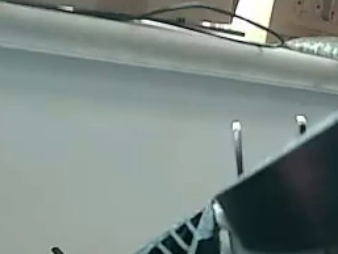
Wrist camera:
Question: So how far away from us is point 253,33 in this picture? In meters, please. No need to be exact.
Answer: 0.53 meters

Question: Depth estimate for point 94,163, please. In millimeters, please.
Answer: 489 millimeters

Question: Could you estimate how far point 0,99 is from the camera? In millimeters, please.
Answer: 462 millimeters

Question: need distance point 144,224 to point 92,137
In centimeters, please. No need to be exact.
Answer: 9 centimeters

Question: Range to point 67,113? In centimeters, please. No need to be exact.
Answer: 48 centimeters

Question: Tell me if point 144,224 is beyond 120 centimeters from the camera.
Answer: No

